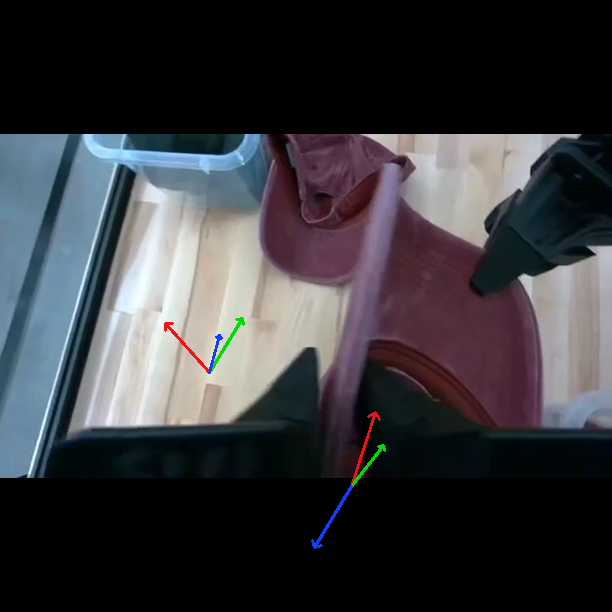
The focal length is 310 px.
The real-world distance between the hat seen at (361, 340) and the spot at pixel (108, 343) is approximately 18.3 inches.
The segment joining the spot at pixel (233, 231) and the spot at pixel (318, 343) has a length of 8.1 inches.
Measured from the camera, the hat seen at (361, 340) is 3.3 inches away.
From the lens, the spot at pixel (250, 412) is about 2.5 inches away.
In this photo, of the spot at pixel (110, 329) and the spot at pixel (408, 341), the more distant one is the spot at pixel (110, 329).
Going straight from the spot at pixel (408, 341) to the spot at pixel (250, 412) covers 4.1 inches.
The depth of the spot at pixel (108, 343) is 17.2 inches.
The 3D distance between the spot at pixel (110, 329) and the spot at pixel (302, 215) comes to 12.5 inches.
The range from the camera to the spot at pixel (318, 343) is 16.0 inches.
